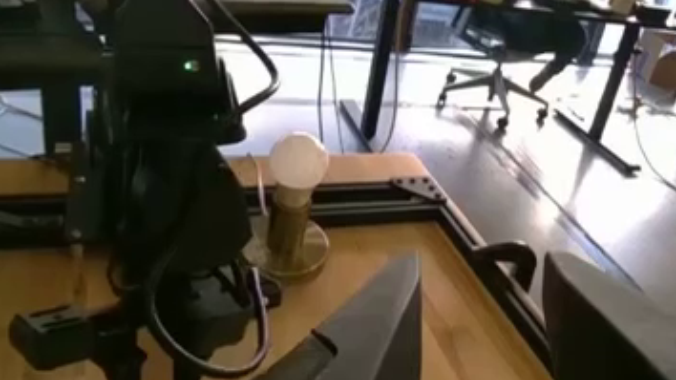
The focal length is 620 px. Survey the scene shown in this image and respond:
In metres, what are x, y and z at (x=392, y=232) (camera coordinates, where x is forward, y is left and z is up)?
(0.774, -0.070, -0.052)

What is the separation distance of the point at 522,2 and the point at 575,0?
323 millimetres

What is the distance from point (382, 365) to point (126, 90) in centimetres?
37.6

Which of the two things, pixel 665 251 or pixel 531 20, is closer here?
pixel 665 251

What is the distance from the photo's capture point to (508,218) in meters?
2.488

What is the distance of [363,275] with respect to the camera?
693mm

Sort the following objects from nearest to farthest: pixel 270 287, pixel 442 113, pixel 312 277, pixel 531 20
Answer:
pixel 270 287, pixel 312 277, pixel 531 20, pixel 442 113

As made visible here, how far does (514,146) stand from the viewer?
3.117 meters

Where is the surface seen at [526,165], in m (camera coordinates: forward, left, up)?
(2.936, -0.922, 0.121)

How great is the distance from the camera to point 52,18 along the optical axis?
3.324 feet

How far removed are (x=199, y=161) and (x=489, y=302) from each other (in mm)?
416

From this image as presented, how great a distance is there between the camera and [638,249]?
2403mm

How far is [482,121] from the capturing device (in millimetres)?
3328

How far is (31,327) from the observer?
1.373 ft

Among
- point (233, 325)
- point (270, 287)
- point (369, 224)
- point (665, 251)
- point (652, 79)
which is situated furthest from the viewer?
point (652, 79)

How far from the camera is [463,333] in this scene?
0.631m

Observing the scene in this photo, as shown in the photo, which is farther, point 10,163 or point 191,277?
point 10,163

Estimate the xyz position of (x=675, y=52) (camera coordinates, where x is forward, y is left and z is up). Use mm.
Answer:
(4115, -2419, 989)

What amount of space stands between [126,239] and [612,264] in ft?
7.268

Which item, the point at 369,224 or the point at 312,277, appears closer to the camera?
the point at 312,277

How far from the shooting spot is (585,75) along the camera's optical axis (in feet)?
13.148

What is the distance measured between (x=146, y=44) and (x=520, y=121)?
3.225 meters

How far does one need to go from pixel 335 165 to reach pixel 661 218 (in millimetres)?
2311
